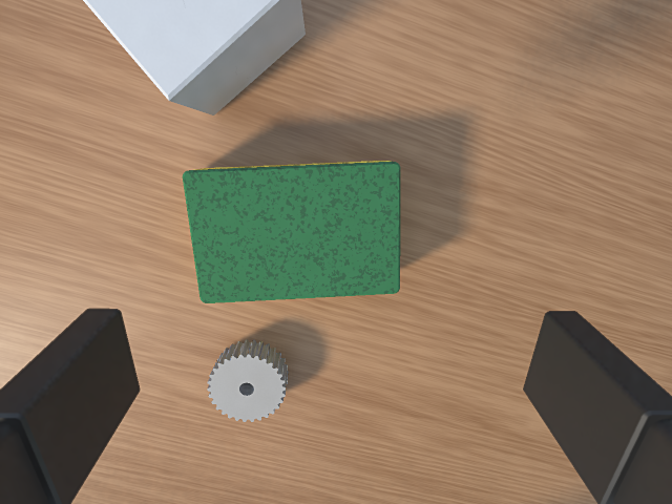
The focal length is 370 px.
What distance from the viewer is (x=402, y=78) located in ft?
0.590

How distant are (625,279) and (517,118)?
11.4 cm

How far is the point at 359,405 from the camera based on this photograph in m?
0.227

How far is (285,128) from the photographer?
7.24 inches

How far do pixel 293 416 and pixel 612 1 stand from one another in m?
0.272

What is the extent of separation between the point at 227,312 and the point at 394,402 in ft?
0.374

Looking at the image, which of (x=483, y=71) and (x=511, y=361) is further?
(x=511, y=361)

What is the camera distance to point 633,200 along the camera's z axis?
7.87 inches

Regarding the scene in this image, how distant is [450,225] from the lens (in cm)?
20.0

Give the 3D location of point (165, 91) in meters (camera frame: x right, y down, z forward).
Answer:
(-0.057, -0.054, 0.125)

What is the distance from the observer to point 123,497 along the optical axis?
23.8 centimetres

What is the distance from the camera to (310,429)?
23.0 centimetres

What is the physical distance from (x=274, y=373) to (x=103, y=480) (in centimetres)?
14.1

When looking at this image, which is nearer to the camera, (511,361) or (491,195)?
(491,195)

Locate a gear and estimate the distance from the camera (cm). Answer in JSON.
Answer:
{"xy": [254, 371], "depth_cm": 20.0}

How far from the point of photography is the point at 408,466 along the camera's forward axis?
240 millimetres

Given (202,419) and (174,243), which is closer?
(174,243)

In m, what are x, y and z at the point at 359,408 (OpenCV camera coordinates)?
(0.014, 0.096, 0.227)

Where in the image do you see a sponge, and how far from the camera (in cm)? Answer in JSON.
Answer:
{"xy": [295, 230], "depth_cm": 17.1}
